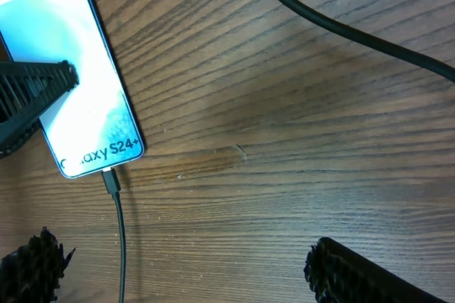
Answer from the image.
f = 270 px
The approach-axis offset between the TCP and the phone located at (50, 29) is 7in.
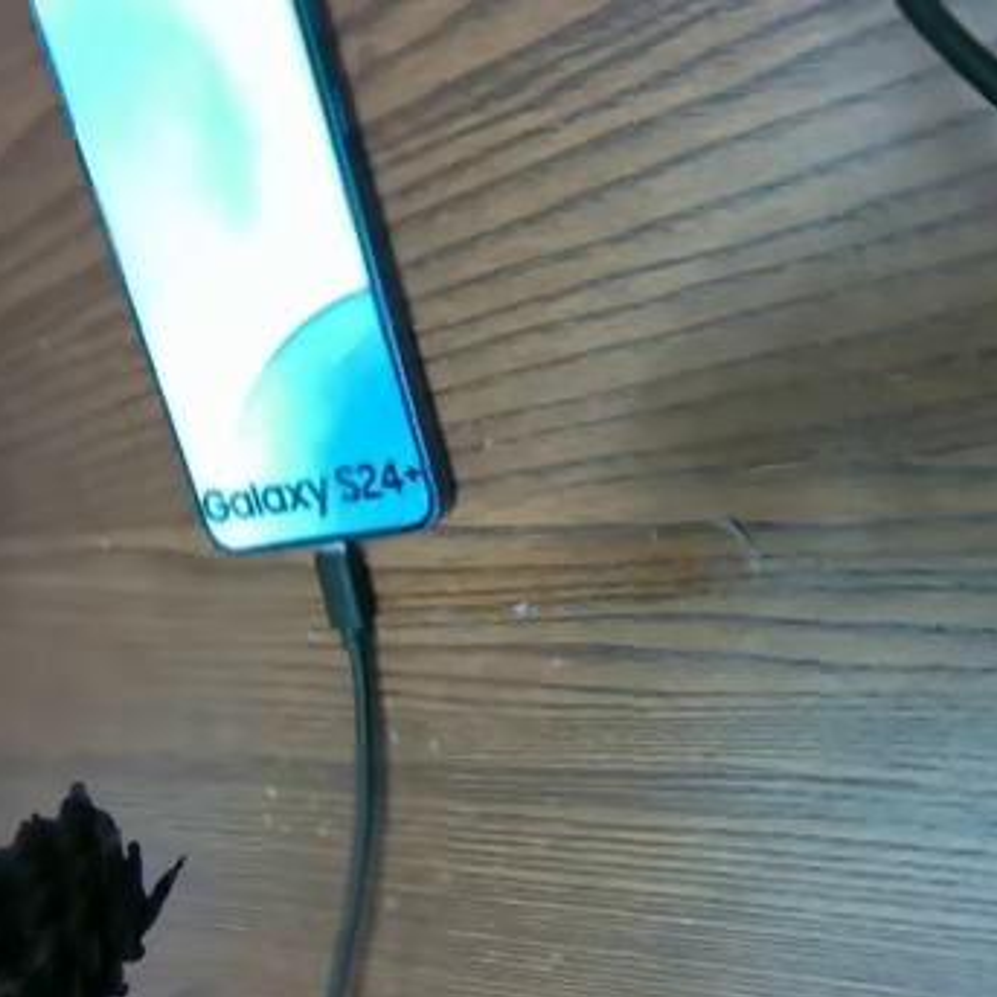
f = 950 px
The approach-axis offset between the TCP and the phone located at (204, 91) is 6in.
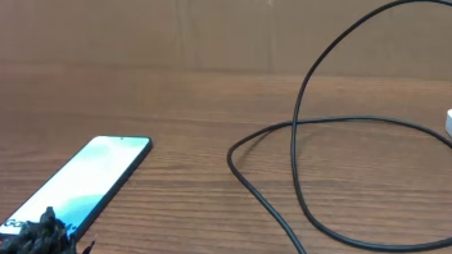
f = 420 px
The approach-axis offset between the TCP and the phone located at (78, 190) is 10in.
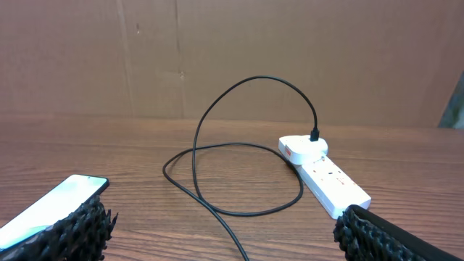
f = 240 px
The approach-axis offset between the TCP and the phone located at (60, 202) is 8in.
